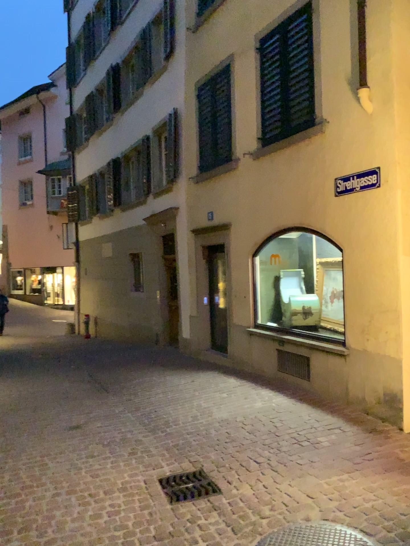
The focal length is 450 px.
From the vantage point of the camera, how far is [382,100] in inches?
177

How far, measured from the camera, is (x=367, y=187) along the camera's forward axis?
15.2ft

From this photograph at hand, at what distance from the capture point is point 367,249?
470 cm

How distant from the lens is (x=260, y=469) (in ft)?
11.7

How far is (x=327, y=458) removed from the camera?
145 inches

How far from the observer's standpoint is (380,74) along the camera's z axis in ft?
14.8

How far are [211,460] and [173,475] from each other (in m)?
0.39

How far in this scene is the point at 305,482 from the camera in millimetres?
3287

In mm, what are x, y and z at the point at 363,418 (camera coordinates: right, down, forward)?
(1629, 1550, 4637)

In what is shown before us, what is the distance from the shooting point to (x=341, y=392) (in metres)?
4.93

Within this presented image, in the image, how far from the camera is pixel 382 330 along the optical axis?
181 inches

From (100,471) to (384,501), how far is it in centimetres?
215

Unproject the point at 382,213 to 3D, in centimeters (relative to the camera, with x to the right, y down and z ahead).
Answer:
(181, -55, 459)

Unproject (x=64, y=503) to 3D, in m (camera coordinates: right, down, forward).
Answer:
(-0.98, 1.65, 3.16)
